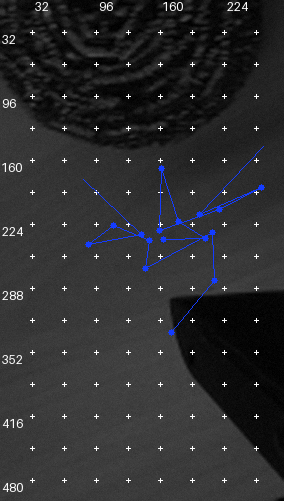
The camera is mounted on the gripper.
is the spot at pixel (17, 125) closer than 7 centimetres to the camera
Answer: No.
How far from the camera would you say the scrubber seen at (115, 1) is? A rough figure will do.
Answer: 10 centimetres.
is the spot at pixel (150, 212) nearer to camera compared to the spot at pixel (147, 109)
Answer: No.
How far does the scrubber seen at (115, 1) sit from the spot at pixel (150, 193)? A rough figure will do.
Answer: 6 centimetres.
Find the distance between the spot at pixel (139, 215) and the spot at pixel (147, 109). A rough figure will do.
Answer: 5 centimetres.
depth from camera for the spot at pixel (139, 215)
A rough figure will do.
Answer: 15 centimetres.
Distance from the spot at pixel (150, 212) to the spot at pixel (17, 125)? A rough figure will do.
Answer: 4 centimetres.
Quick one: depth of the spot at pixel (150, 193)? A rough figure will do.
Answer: 15 centimetres.
